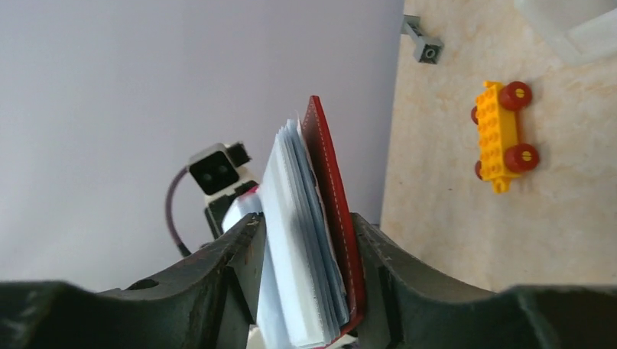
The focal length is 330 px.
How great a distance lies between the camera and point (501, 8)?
372 millimetres

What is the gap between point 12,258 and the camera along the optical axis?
707mm

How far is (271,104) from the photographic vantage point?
0.723m

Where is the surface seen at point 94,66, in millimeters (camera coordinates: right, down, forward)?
(-439, -223, 676)

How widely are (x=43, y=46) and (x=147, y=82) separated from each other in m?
0.209

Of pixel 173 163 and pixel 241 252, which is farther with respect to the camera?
pixel 173 163

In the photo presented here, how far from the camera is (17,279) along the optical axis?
0.713 metres

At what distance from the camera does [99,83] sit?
0.681 m

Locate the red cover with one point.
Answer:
(327, 172)

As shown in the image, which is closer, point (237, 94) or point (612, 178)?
point (612, 178)

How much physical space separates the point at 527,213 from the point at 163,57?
0.695 metres

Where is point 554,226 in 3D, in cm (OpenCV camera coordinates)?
(21.5, 4.5, 28.3)

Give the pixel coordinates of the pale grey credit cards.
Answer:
(298, 240)

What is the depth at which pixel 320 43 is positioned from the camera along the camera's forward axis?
71.6 cm

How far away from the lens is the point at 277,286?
18.2cm

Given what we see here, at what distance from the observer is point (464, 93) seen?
1.436 feet

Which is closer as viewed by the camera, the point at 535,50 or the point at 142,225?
the point at 535,50

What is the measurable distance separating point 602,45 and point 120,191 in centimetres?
78.9

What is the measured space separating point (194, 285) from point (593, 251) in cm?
30.3
